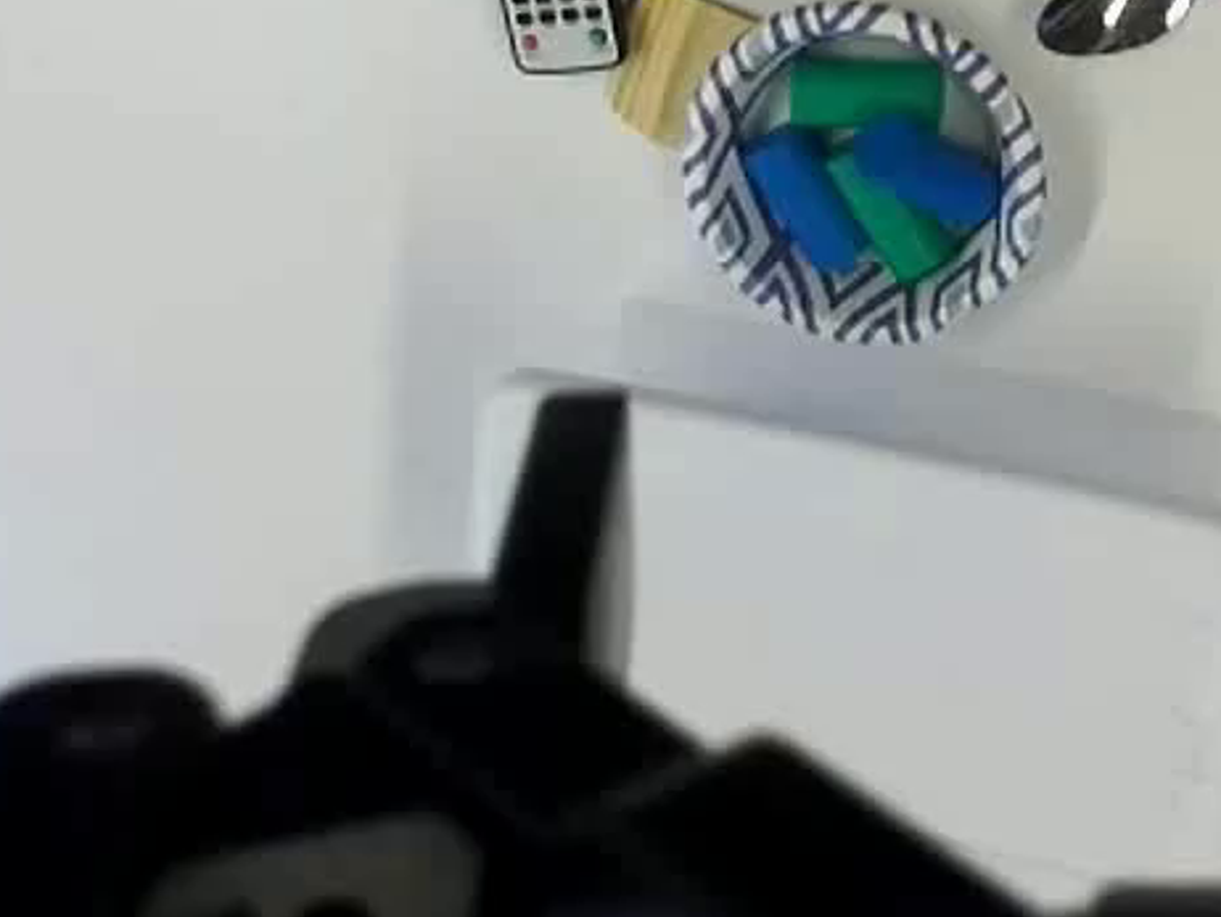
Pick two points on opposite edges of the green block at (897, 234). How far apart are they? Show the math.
Real size ≈ 5.7 cm
Endpoints: (833, 181), (936, 267)
Size in pixels = √((936 - 833)² + (267 - 181)²) = 134 px
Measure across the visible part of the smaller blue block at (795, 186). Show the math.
Real size ≈ 6.7 cm
Endpoints: (771, 133), (837, 274)
Size in pixels = √((837 - 771)² + (274 - 133)²) = 156 px
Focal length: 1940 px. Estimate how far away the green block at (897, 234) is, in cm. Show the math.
Depth = focal length · real size / size in pixels = 1940 · 5.7 / 134 = 82.5 cm
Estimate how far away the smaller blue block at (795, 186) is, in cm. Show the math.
Depth = focal length · real size / size in pixels = 1940 · 6.7 / 156 = 83.3 cm
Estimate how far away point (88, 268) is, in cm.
95.9
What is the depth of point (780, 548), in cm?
88.5
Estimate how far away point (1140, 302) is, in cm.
82.2
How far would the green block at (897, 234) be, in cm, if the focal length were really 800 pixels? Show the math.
Depth = focal length · real size / size in pixels = 800 · 5.7 / 134 = 34.0 cm
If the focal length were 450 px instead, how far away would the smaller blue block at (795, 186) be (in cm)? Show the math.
Depth = focal length · real size / size in pixels = 450 · 6.7 / 156 = 19.3 cm
